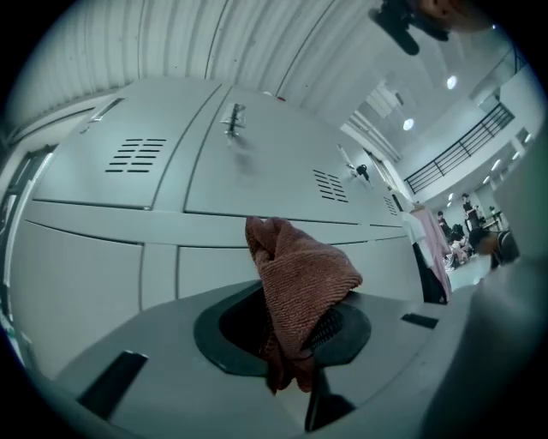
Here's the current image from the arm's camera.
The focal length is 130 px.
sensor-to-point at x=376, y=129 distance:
3178 mm
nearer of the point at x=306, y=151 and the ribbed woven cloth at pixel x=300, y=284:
The ribbed woven cloth at pixel x=300, y=284
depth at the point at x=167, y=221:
93 mm
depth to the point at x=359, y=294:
64 mm
